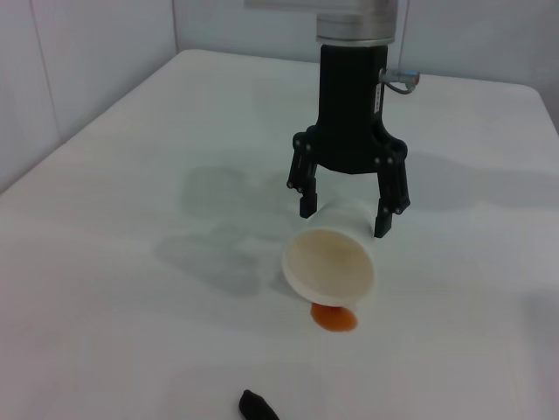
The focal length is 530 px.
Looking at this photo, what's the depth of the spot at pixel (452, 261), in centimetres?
48.4 centimetres
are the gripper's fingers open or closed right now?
open
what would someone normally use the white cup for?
it's normally used for holding drinks.
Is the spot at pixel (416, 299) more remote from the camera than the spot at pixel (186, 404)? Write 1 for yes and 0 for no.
1
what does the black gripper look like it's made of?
probably black plastic
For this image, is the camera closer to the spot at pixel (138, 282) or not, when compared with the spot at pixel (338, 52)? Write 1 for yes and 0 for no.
0
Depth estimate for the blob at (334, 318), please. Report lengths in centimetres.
41.7 centimetres
